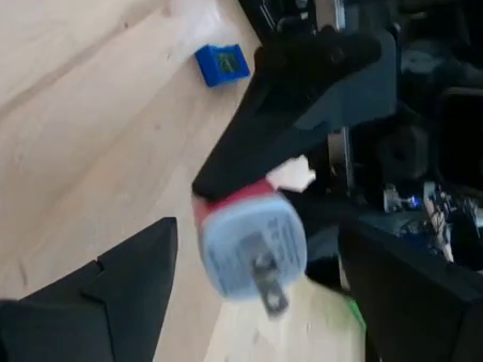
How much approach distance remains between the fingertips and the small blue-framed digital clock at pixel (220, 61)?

236mm

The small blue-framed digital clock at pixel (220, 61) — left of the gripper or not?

Yes

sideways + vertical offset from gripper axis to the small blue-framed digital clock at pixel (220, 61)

15mm left; 38mm up

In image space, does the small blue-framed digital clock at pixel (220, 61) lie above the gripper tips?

Yes

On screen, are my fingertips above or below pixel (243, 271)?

Above

